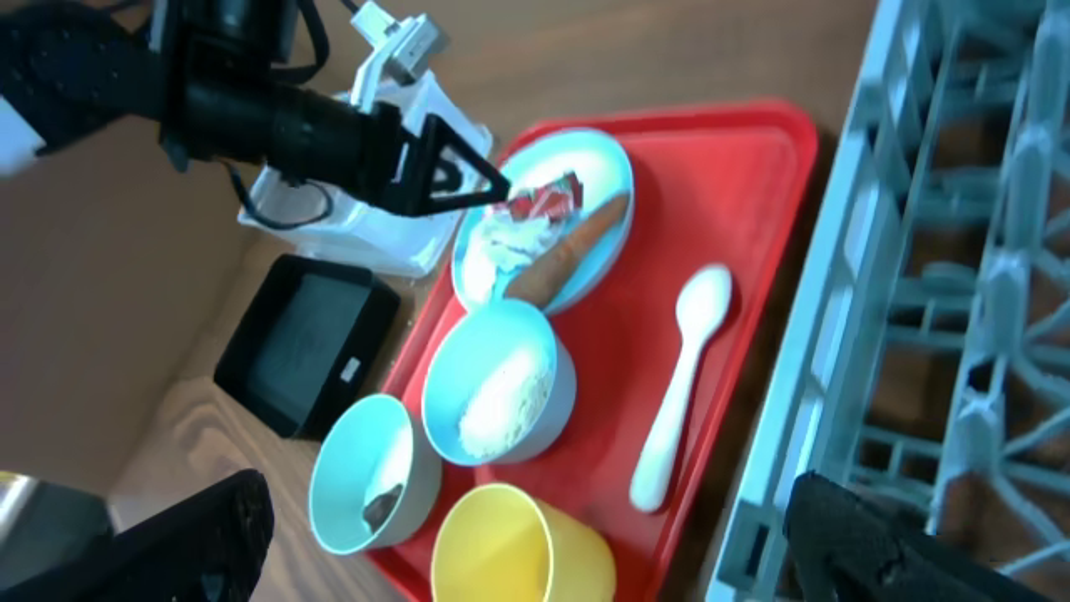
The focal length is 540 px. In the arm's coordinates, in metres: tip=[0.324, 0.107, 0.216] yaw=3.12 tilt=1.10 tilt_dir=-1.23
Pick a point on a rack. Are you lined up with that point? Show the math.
Rack: at (953, 286)
Where the gripper would land if lowered straight down: (758, 571)
Gap right in the image: about 0.098 m
Gap up in the image: about 0.119 m
Image right, in the arm's axes = (cos(yaw), sin(yaw)) = (cos(3.12), sin(3.12)) = (-1.000, 0.022)
Image up, in the arm's axes = (-sin(yaw), cos(yaw)) = (-0.022, -1.000)
Move = gap right * image right + gap up * image up = 0.098 * (-1.000, 0.022) + 0.119 * (-0.022, -1.000) = (-0.101, -0.117) m
New position = tip + move = (0.324, 0.107) + (-0.101, -0.117) = (0.223, -0.010) m
Distance to move = sqrt((-0.101)^2 + (-0.117)^2) = 0.155 m
Lined up (within 0.02 m)? 0.155 >= 0.02, so no
